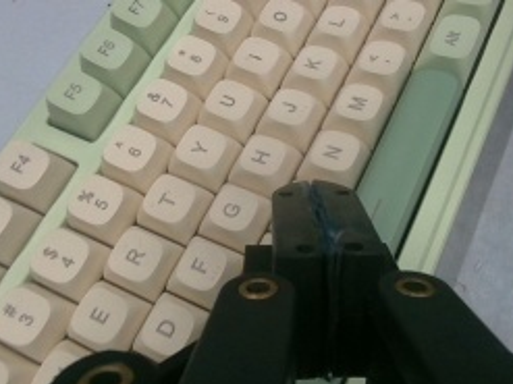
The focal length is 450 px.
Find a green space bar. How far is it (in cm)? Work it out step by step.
Location: (414, 138)
Edges: (379, 143), (432, 167)
Span in the image = sqrt((432 - 379)**2 + (167 - 143)**2) = 58 px
Actual span ~ 1.7 cm
Distance from the camera = focal length * actual span / span in the image = 450 * 1.7 / 58 = 13.2 cm
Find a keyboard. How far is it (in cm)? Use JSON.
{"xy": [217, 98], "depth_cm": 14.2}
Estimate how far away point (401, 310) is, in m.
0.072
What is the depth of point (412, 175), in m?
0.129
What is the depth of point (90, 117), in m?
0.142
